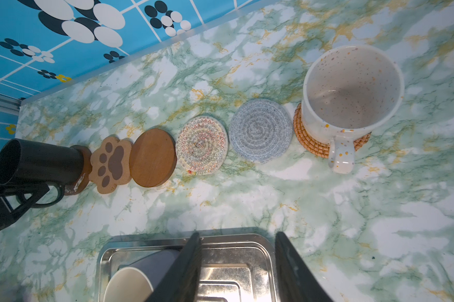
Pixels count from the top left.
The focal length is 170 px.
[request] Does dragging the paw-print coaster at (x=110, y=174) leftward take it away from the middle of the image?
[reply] yes
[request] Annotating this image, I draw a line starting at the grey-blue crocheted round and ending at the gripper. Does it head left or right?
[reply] left
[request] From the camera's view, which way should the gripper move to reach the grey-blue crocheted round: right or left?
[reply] right
